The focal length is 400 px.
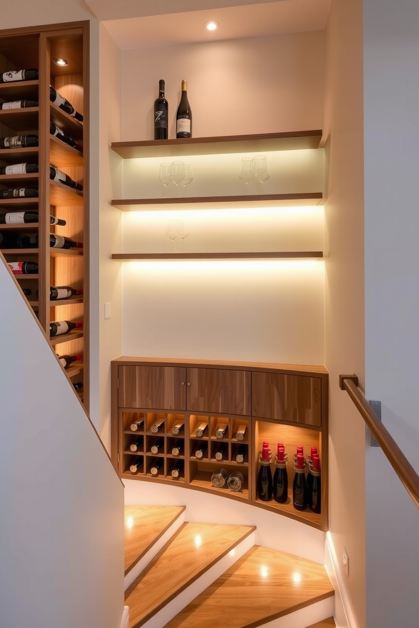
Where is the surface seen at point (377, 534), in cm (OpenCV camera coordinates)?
(58, 77, 139)

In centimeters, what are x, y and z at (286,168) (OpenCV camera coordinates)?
(48, -91, 248)

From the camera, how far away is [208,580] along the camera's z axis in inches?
84.3

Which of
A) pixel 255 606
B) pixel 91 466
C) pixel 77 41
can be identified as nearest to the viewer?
pixel 91 466

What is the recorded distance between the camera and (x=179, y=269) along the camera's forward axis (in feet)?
8.74

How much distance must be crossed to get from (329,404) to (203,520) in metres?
1.12

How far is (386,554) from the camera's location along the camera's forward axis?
1383 mm

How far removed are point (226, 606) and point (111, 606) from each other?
82cm

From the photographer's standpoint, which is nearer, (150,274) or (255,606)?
(255,606)

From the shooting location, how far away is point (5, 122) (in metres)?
2.45

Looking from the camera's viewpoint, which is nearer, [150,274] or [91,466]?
[91,466]

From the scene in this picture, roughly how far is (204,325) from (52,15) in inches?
80.9

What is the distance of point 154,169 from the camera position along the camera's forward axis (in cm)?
266

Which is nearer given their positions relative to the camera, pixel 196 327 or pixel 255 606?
pixel 255 606

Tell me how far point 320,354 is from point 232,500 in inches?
42.2

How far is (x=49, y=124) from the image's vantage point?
219 cm

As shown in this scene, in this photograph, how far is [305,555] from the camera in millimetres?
2321

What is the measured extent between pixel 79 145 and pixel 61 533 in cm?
236

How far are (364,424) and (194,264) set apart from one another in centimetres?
156

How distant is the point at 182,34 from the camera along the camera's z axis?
245 centimetres

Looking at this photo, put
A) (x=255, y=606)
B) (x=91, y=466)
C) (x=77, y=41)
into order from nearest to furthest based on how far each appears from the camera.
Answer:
(x=91, y=466)
(x=255, y=606)
(x=77, y=41)

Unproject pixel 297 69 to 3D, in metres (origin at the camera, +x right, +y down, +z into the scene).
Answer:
(0.55, -1.52, 2.45)

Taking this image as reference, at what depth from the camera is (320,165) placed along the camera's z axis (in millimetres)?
2442
